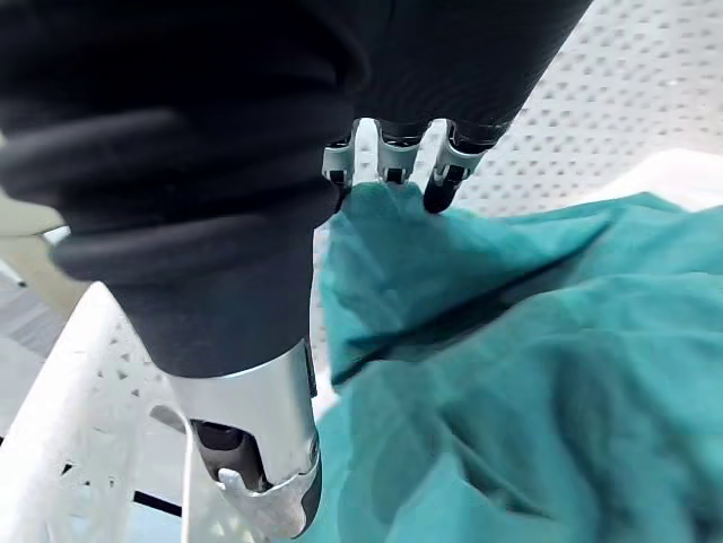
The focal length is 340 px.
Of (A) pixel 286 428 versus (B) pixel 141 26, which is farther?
(A) pixel 286 428

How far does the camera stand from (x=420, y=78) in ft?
0.233

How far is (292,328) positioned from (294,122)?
0.036m

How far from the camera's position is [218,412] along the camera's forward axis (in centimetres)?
6.7

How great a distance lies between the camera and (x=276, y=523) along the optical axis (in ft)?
0.282

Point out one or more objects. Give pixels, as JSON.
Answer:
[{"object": "teal cloth", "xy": [542, 341]}]

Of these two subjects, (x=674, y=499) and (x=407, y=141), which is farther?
(x=407, y=141)

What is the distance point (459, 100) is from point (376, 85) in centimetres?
2.2

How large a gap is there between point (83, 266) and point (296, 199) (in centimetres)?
3.1

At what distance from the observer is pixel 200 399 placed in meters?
0.066

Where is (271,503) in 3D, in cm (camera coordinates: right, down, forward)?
(-1.9, 5.1, 8.0)

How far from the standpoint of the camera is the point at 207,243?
0.155ft

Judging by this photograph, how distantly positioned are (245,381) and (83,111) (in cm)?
4.8

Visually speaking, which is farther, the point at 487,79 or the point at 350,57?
the point at 487,79

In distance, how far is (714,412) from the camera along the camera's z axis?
9.0 centimetres

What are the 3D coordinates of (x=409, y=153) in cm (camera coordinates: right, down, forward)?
(2.3, -5.4, 14.0)

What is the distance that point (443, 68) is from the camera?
2.70 inches

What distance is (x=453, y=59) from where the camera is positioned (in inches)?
2.60
